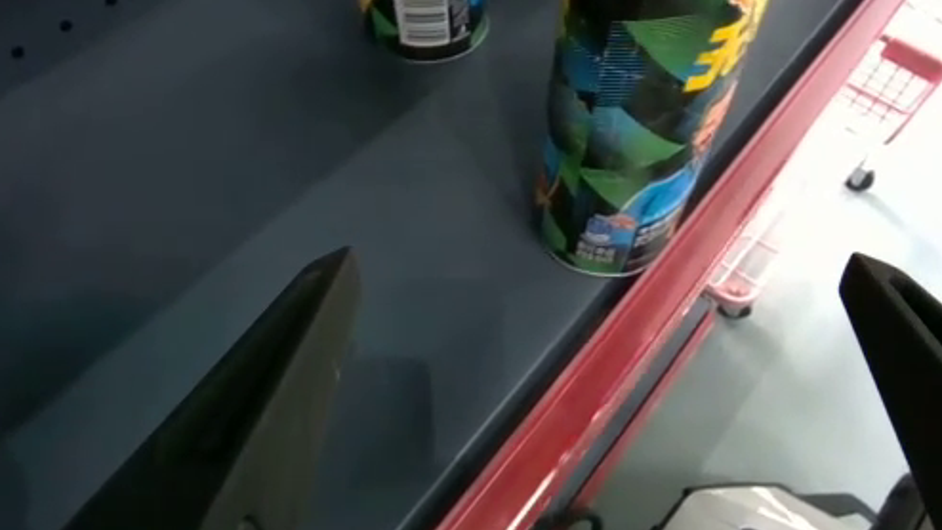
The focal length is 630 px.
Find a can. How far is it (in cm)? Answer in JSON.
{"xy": [662, 2], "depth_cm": 16.1}
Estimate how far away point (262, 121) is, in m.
0.308
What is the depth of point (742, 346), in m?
1.350
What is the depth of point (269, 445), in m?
0.086
